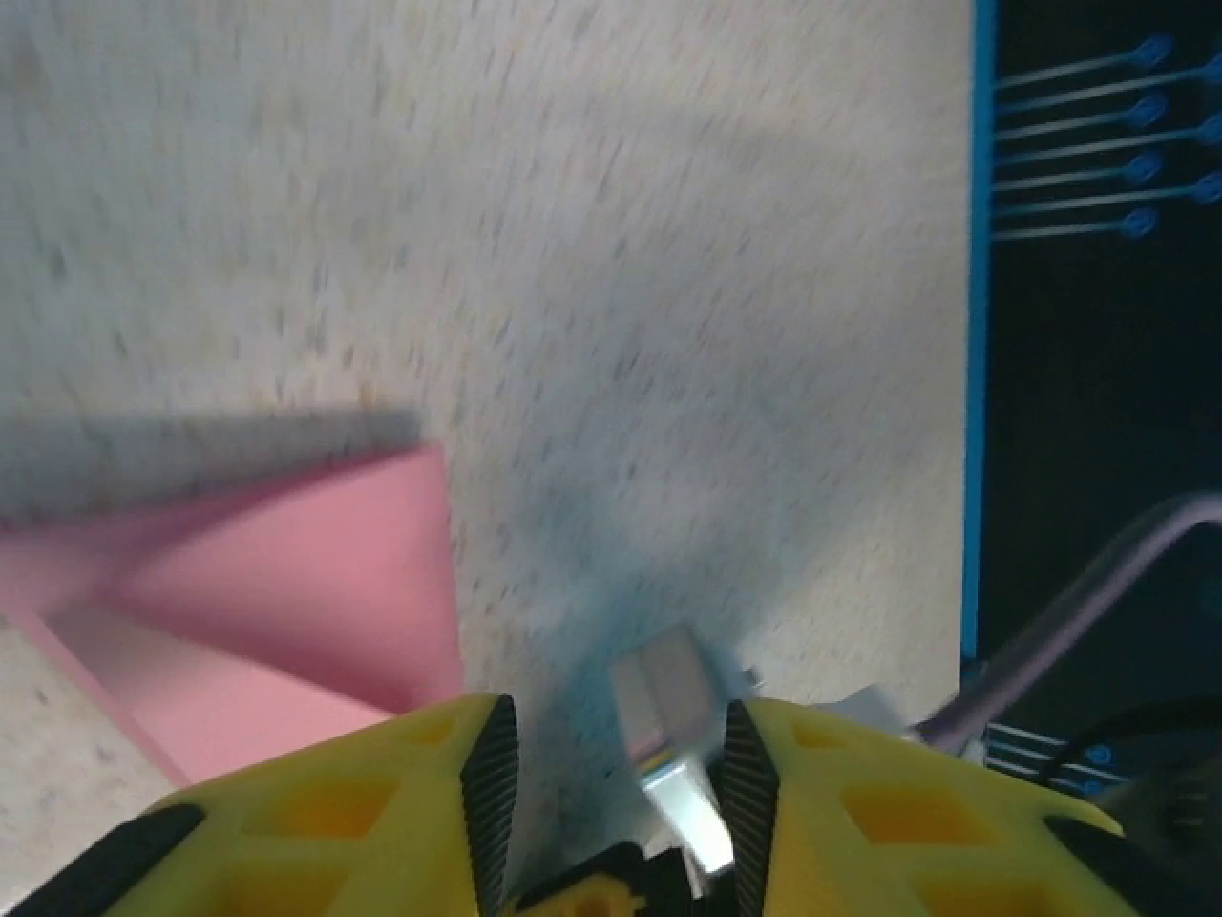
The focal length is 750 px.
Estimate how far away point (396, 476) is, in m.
0.17
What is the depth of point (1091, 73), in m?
0.52
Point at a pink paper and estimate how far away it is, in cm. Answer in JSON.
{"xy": [268, 593], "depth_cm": 14.8}
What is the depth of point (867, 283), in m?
0.38
